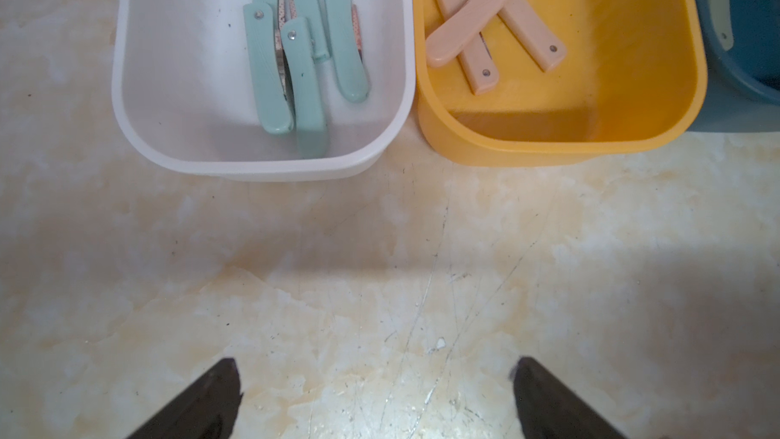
lateral and vertical fingertip move to the yellow bin at (619, 98)	Right 17.6 cm, then up 6.2 cm
measured depth of the yellow bin at (619, 98)	20.4 cm
the white bin at (181, 75) separation from fingertips	21.4 cm
